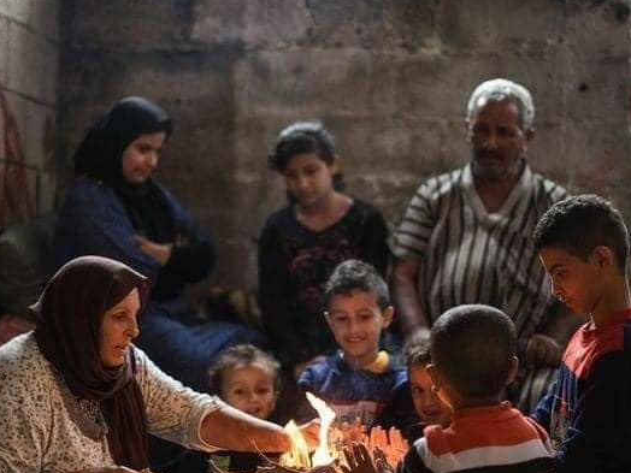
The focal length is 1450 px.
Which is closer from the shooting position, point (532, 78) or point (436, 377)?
point (436, 377)

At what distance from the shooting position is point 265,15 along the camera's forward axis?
771 centimetres

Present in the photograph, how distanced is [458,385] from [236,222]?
4.10 meters

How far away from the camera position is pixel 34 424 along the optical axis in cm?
457

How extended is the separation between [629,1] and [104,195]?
2948 millimetres

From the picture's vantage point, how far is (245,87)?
773cm

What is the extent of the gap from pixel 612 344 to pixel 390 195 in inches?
137

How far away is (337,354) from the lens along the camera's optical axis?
608 cm

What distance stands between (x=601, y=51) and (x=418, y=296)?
1.81 meters

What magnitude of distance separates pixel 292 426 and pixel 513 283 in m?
2.06

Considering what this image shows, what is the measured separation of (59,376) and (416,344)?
1629mm

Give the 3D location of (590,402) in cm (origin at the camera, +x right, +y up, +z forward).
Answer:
(81, -49, 427)

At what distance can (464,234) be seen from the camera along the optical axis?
675 cm

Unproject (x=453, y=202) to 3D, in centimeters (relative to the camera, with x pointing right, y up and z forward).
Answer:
(65, 16, 683)

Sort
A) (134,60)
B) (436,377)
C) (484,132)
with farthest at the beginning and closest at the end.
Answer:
(134,60)
(484,132)
(436,377)

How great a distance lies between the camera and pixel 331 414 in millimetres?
4881

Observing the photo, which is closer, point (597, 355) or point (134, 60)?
point (597, 355)

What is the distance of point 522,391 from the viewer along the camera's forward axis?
629 centimetres

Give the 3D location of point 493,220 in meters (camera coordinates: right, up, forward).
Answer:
(0.81, 0.07, 6.66)

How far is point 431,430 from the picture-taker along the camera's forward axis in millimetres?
3784

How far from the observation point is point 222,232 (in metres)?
7.76

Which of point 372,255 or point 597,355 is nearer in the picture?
point 597,355

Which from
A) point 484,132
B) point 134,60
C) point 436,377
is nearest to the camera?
point 436,377
